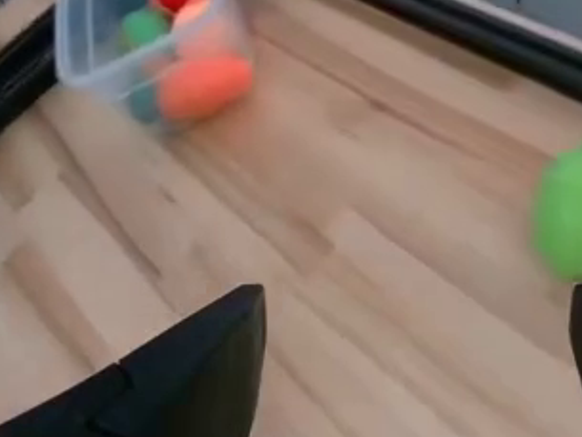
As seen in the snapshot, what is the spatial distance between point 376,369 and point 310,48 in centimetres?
25.2

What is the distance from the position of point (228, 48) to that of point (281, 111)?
5.5 centimetres

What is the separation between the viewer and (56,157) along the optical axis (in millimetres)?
519

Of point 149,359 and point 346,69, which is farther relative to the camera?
point 346,69

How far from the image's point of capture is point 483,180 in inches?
13.55

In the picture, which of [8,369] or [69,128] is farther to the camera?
[69,128]

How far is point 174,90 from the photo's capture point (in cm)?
43.8

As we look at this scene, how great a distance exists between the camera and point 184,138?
1.535 ft

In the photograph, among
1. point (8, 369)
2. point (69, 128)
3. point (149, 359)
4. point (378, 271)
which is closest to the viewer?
point (149, 359)

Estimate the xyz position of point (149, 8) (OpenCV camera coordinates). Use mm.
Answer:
(-113, -170, 516)

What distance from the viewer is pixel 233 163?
0.434m

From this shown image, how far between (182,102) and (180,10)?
9.2cm

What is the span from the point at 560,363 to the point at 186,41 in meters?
0.288

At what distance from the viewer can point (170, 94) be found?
440 mm

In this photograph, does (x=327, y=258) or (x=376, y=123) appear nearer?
(x=327, y=258)

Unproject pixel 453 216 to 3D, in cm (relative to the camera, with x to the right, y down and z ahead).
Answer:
(9.2, -0.1, 34.2)

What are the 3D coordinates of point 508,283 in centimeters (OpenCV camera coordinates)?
(11.2, 3.4, 30.9)

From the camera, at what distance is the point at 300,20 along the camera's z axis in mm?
483

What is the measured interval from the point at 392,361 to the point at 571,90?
18.7cm

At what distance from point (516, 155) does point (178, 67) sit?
22.6cm

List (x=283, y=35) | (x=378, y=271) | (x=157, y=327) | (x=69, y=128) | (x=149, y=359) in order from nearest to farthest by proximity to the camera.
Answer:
(x=149, y=359) < (x=378, y=271) < (x=157, y=327) < (x=283, y=35) < (x=69, y=128)

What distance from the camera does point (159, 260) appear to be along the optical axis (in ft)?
1.369

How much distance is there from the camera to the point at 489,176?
1.128 ft
